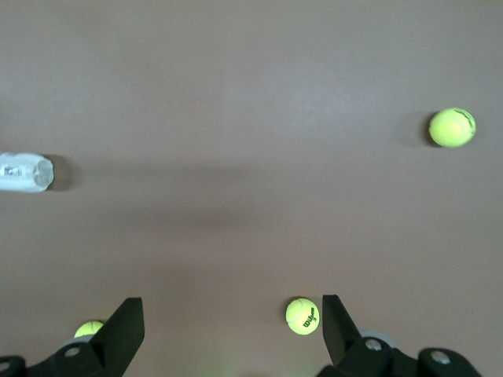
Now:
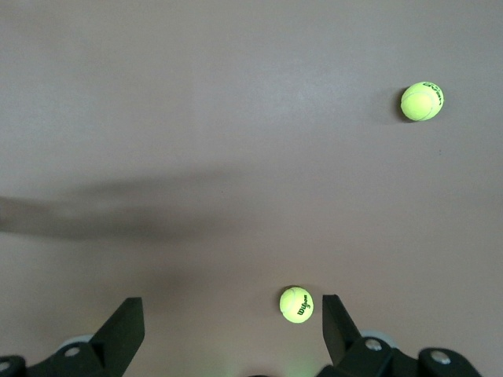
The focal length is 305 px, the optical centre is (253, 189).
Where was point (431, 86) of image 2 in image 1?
[462, 114]
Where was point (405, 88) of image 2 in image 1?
[436, 112]
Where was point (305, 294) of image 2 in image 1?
[312, 306]
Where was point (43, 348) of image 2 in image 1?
[52, 327]
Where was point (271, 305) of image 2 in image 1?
[277, 314]
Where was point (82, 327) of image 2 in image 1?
[91, 313]
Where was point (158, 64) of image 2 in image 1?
[193, 65]
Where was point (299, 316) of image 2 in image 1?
[305, 328]
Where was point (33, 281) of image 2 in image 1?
[50, 262]
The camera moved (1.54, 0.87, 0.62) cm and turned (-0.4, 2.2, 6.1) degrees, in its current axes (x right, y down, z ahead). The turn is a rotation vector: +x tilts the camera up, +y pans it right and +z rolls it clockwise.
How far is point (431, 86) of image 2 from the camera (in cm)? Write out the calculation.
In image 1: (462, 114)
Lens distortion: small
Without the rotation = (462, 114) rotated by (0.4, -2.2, -6.1) degrees = (437, 93)
Shift in y = 93 - 86 = 7 px, too small to triangulate
Depth ≈ 51.3 cm
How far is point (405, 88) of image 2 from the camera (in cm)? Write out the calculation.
In image 1: (436, 112)
Lens distortion: small
Without the rotation = (436, 112) rotated by (0.4, -2.2, -6.1) degrees = (412, 93)
Shift in x = 412 - 405 = 7 px, too small to triangulate
Depth ≈ 56.0 cm
